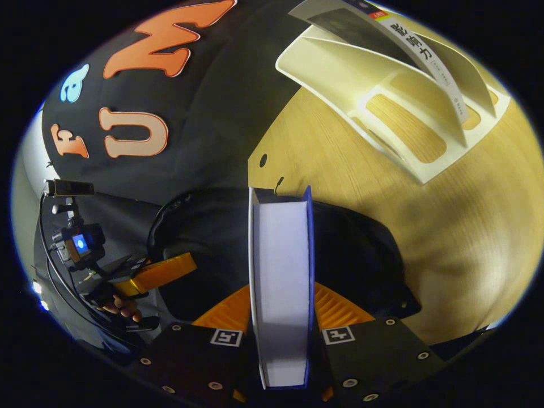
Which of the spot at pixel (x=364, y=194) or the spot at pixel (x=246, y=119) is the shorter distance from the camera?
the spot at pixel (x=364, y=194)

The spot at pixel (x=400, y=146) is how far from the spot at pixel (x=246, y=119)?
about 556 millimetres

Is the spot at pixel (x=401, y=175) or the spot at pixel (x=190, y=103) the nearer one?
the spot at pixel (x=401, y=175)

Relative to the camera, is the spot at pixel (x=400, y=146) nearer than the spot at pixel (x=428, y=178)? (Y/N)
N

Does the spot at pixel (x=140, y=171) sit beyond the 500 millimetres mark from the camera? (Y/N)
Y

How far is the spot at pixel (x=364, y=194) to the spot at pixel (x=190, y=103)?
about 574 millimetres

